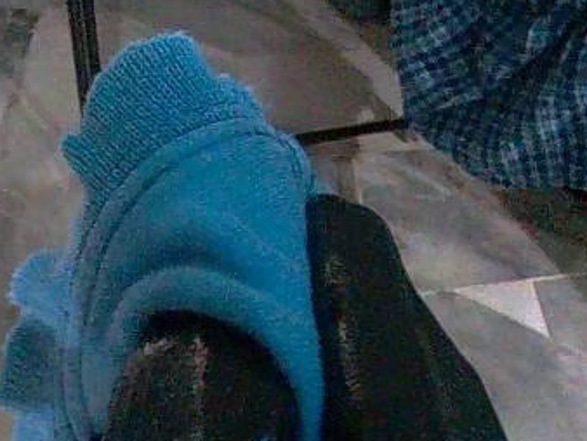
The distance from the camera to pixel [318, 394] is 0.063m.
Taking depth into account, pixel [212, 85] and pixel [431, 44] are 0.703m apart.
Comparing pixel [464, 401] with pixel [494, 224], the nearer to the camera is pixel [464, 401].
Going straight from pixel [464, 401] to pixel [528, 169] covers 0.706m.
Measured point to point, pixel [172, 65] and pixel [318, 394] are 0.045m apart.
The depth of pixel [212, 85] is 0.087m.
